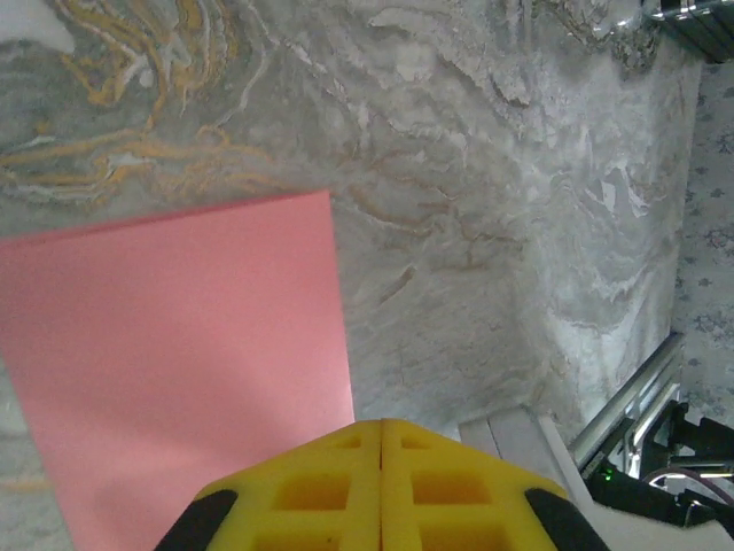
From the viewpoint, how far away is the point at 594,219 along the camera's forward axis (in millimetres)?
337

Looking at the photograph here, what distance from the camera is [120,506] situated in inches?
5.15

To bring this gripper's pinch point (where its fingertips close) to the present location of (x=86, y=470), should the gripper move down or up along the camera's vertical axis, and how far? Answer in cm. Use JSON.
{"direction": "down", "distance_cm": 1.8}

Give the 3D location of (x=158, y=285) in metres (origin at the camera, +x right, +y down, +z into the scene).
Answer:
(-0.061, 0.003, 0.128)

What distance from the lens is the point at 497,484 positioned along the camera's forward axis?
0.07 m

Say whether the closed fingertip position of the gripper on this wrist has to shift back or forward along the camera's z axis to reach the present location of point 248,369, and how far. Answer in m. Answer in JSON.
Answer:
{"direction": "forward", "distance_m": 0.060}

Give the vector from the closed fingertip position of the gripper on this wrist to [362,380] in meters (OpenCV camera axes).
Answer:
(-0.005, 0.010, 0.099)

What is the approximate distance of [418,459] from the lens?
73 millimetres

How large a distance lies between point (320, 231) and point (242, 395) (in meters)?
0.06

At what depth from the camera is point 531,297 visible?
28.6 cm

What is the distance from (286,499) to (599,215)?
1.111 feet

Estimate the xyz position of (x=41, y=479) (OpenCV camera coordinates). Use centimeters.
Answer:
(-8.6, 5.3, 11.6)

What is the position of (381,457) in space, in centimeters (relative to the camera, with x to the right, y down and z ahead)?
(0.1, 2.9, 7.3)

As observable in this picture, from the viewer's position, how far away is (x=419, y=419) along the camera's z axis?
22.5 cm

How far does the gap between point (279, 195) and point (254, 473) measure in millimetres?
101

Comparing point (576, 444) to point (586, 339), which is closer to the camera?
point (586, 339)

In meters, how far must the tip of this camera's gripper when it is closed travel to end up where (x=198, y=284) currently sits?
0.08

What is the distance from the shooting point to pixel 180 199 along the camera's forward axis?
0.422ft

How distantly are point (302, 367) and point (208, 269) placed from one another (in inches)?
2.11

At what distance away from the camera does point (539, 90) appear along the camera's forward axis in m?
0.25

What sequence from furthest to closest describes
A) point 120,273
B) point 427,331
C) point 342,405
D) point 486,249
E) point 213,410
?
point 486,249 > point 427,331 > point 342,405 > point 213,410 > point 120,273

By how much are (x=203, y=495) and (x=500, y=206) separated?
215 millimetres

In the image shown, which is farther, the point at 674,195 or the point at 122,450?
the point at 674,195

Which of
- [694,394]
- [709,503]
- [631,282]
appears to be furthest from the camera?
[694,394]

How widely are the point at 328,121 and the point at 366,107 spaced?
0.063 ft

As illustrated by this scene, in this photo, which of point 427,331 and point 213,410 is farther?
point 427,331

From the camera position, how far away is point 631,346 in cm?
45.1
